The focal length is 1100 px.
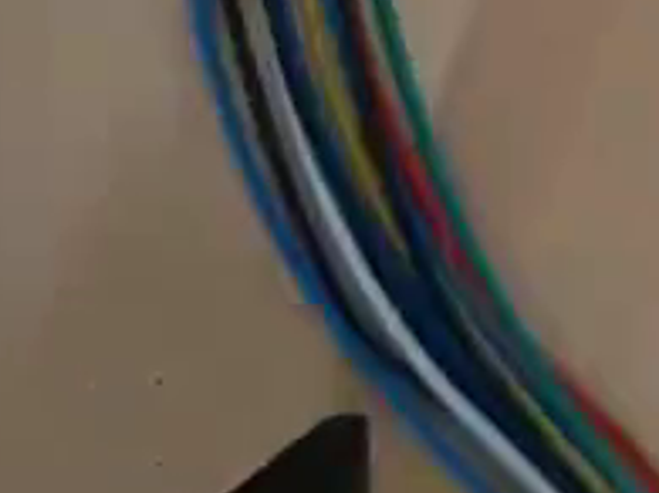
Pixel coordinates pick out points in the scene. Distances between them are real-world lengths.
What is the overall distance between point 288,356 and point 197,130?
31 millimetres

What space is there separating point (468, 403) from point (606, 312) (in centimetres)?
2.3

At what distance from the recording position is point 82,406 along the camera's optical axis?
0.14 m

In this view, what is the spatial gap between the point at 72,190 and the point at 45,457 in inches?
1.27

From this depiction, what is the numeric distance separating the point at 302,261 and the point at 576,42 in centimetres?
4.8

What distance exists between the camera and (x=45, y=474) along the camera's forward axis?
0.13 metres

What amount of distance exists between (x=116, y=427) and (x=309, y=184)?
0.04m

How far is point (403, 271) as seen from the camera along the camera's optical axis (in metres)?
0.14

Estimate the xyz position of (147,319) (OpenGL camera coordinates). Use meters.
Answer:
(-0.022, -0.009, -0.137)

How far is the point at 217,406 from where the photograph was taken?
0.14 meters

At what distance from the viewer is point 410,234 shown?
0.14 m

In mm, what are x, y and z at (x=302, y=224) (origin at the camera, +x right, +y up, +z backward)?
(-3, 3, -140)

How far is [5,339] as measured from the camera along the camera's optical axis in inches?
5.29

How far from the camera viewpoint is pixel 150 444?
5.35 inches

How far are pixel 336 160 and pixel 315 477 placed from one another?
65 millimetres

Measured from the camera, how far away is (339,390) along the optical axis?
5.49 inches

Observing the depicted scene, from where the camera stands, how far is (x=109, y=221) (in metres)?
0.14

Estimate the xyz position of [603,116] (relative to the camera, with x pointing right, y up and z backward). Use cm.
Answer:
(3.7, 1.8, -14.7)
